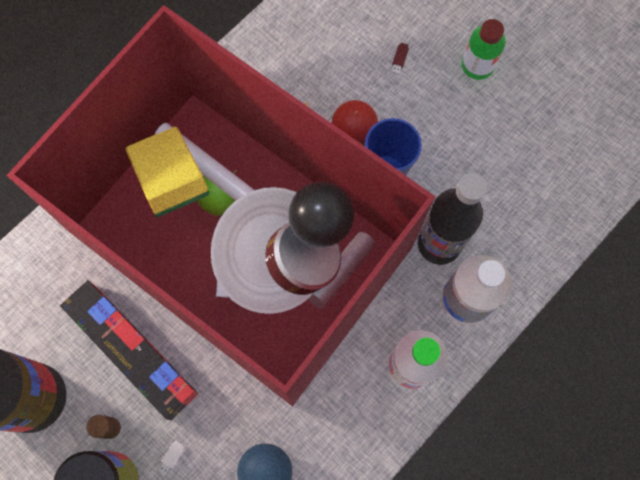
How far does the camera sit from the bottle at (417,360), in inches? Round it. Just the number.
34
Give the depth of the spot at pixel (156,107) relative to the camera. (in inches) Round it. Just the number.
41
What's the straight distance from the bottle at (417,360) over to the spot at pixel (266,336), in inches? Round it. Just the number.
9
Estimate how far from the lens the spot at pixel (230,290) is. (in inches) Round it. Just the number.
36
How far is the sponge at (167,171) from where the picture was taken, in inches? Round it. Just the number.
36
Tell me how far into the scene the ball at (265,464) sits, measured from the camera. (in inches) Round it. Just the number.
36
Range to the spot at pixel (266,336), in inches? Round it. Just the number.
40
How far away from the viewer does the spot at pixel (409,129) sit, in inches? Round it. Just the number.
39
